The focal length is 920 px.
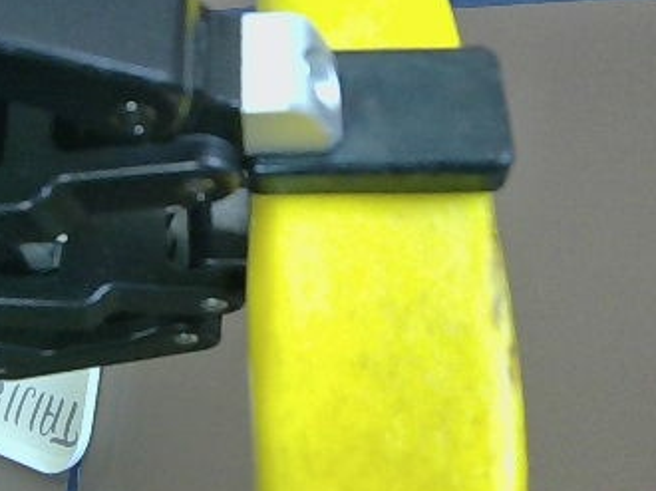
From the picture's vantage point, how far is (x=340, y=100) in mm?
138

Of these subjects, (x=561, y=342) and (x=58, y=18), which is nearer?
(x=58, y=18)

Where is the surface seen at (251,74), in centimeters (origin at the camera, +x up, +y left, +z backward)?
(2.4, 1.1, -13.0)

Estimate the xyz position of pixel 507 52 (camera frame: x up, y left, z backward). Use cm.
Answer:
(9.5, -8.8, -46.2)

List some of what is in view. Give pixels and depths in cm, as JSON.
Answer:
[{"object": "banana", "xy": [390, 380], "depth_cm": 14.1}]

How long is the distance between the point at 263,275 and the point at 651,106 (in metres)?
0.324

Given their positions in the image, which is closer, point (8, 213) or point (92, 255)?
point (8, 213)

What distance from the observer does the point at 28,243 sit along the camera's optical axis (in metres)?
0.144

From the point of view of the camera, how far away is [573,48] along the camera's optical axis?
44.4 centimetres

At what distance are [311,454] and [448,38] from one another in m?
0.075

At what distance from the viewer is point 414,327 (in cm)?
14.2

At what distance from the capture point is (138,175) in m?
0.134

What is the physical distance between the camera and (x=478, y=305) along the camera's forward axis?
0.472 feet

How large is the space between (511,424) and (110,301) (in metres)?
0.074

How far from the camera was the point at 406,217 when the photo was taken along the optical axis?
0.145m

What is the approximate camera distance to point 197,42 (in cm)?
12.8

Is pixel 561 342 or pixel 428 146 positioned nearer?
pixel 428 146

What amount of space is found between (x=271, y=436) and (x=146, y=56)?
0.061 m
